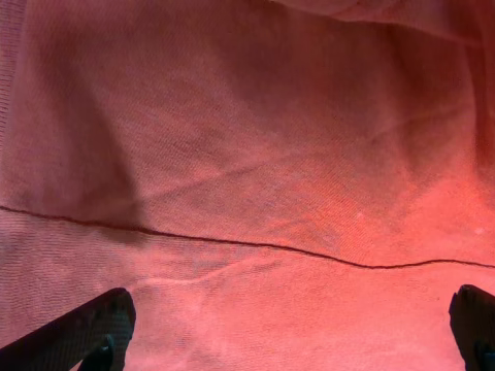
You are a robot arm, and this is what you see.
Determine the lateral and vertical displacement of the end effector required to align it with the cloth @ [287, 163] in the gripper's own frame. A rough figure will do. left by 0 centimetres; up by 3 centimetres
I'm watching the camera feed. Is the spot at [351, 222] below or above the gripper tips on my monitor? above
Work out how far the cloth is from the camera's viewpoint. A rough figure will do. 12 centimetres
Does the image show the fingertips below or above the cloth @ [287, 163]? below
